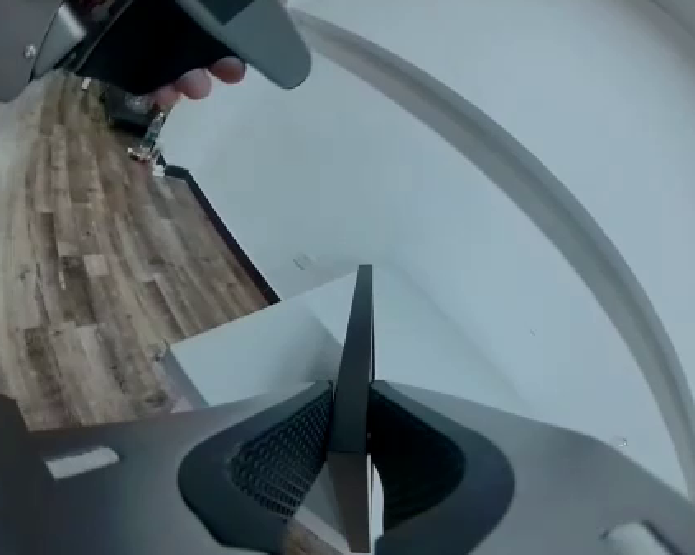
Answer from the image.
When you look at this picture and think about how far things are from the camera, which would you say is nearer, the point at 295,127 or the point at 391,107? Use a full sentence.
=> Of the point at 295,127 and the point at 391,107, nearest the camera position is the point at 391,107.
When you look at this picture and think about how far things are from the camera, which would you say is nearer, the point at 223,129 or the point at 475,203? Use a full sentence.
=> Of the point at 223,129 and the point at 475,203, nearest the camera position is the point at 475,203.
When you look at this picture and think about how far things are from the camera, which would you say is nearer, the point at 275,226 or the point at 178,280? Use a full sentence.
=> Of the point at 275,226 and the point at 178,280, nearest the camera position is the point at 178,280.
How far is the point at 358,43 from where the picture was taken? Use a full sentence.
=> Seen from the camera, the point at 358,43 lies at a depth of 1044 millimetres.
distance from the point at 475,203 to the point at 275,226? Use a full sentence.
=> In the real scene, the point at 475,203 and the point at 275,226 are separated by 1053 millimetres, point to point.
